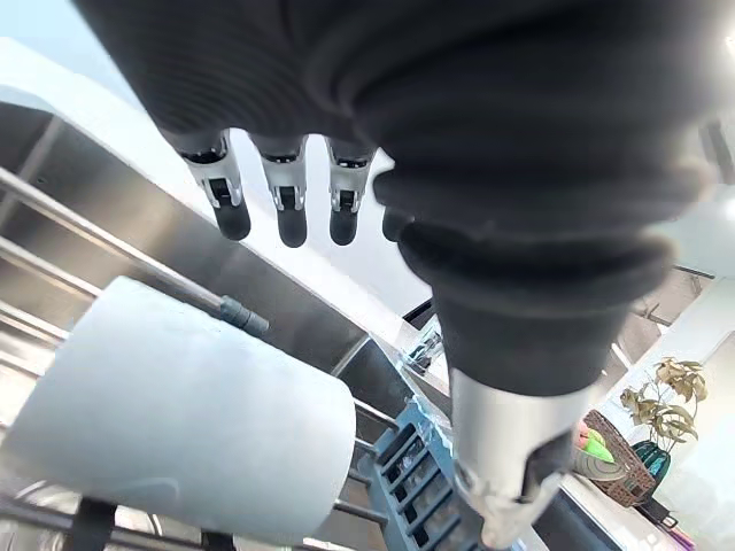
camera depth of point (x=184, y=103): 7.9 centimeters
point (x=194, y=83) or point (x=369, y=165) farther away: point (x=369, y=165)
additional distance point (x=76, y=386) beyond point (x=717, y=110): 3.1 centimeters
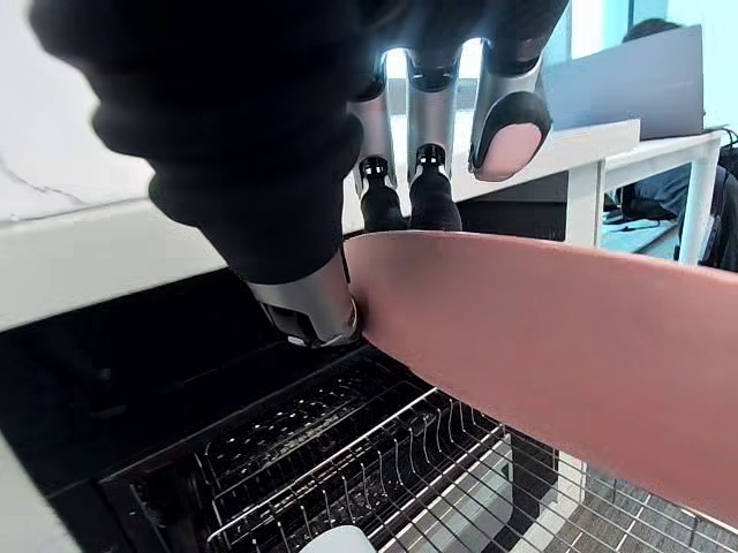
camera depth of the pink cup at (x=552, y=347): 6.7 centimeters
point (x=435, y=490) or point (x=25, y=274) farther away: point (x=435, y=490)
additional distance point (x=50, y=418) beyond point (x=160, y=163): 11.2 centimeters
